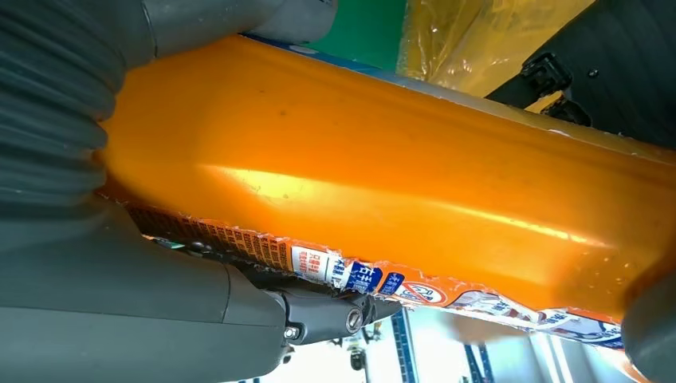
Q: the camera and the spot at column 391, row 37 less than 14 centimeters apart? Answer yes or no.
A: No
